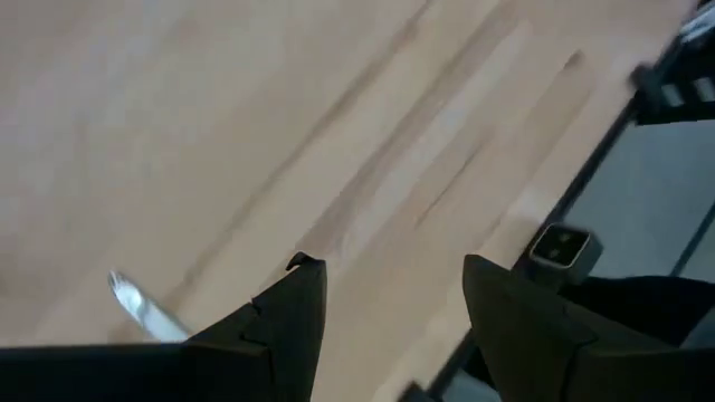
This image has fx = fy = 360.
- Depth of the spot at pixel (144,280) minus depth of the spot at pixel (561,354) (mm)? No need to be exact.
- 174 mm
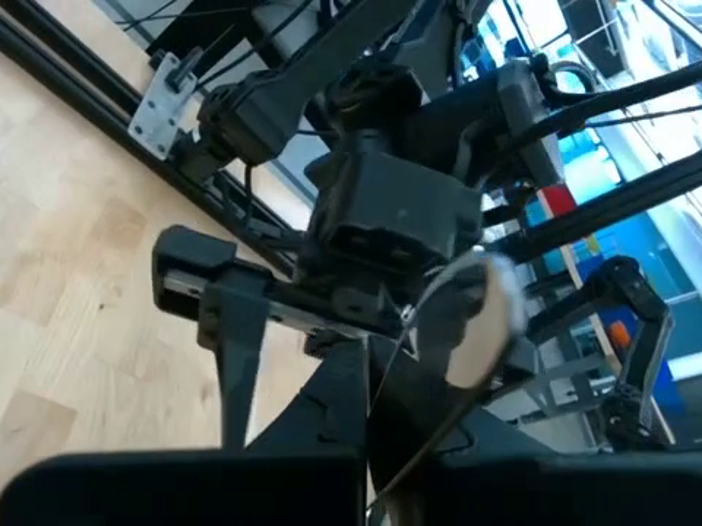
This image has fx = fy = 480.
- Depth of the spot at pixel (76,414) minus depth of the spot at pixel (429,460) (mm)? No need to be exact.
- 276 mm
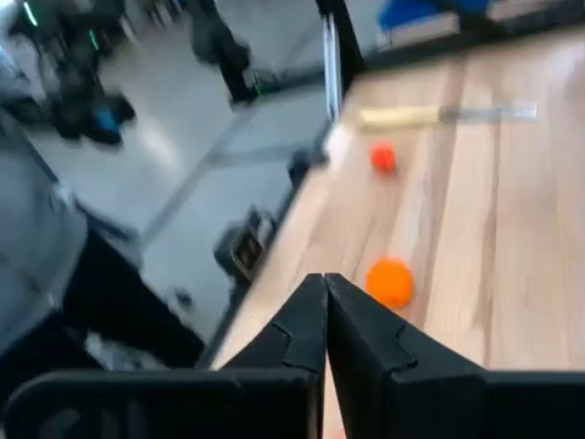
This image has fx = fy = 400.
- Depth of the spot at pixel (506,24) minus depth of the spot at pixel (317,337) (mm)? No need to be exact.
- 491 mm
